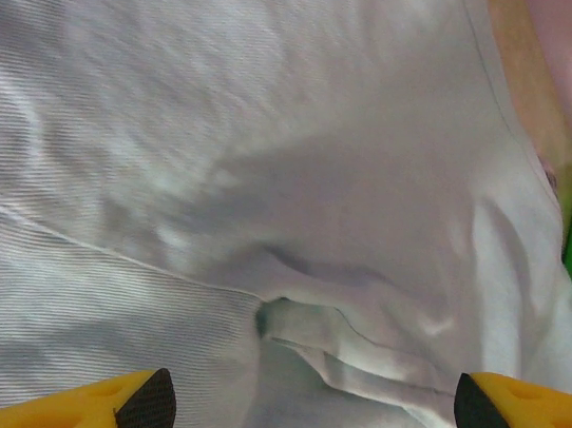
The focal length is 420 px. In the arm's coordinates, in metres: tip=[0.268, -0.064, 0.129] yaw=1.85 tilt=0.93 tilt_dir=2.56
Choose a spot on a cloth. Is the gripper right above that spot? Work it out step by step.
Cloth: at (217, 169)
Where the gripper would land: (142, 316)
Offset right in the picture ≈ 0.028 m
Offset up in the picture ≈ 0.062 m
Picture right, in the arm's axes = (cos(yaw), sin(yaw)) = (cos(1.85), sin(1.85)) = (-0.276, 0.961)
Picture up, in the arm's axes = (-sin(yaw), cos(yaw)) = (-0.961, -0.276)
Move = offset right * picture right + offset up * picture up = 0.028 * (-0.276, 0.961) + 0.062 * (-0.961, -0.276) = (-0.067, 0.010) m
Goal = tip + move = (0.268, -0.064) + (-0.067, 0.010) = (0.201, -0.054) m
Distance to move = sqrt((-0.067)^2 + 0.010^2) = 0.068 m
Lined up (within 0.02 m)? 0.068 >= 0.02, so no
